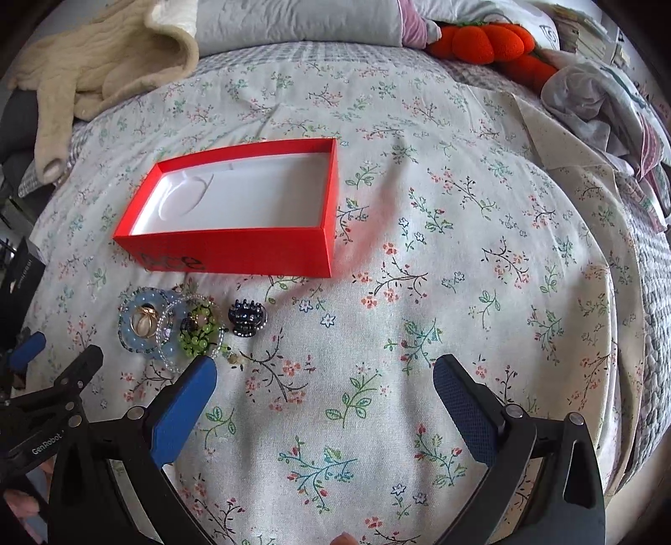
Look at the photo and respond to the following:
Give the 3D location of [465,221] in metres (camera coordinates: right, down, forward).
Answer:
(0.128, -0.058, 0.212)

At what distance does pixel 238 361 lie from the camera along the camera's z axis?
6.55 inches

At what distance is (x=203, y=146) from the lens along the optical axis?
28.0 centimetres

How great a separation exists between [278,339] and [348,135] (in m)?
0.238

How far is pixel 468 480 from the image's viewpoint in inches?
4.57

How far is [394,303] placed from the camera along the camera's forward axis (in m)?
0.183

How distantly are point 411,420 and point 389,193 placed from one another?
0.618 feet

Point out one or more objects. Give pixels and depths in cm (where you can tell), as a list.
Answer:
- cream knitted garment (84, 71)
- green beads (197, 336): 16.9 cm

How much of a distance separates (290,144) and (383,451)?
228 millimetres

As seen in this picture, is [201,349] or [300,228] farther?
[201,349]

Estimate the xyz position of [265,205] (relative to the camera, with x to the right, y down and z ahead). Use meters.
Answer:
(-0.045, -0.057, 0.177)

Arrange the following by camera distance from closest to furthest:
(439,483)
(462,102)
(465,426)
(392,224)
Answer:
(465,426) < (439,483) < (392,224) < (462,102)

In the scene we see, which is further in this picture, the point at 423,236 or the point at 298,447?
the point at 423,236

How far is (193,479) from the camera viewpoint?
119 mm

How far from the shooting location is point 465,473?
0.392 feet

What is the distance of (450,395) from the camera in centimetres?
8.8

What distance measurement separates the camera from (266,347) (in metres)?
0.169

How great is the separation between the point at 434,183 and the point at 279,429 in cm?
25.4
